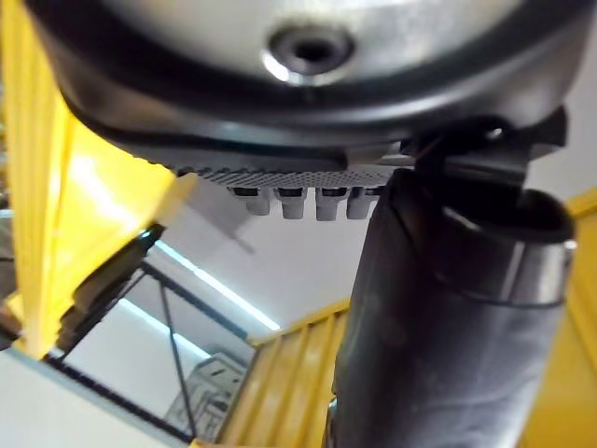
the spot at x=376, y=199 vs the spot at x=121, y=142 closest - The spot at x=121, y=142.
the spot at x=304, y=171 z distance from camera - 67 millimeters.
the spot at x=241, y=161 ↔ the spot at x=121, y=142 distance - 23 millimeters.
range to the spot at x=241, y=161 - 60 millimeters.
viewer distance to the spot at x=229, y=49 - 41 millimeters.
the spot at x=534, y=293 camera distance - 45 millimeters.
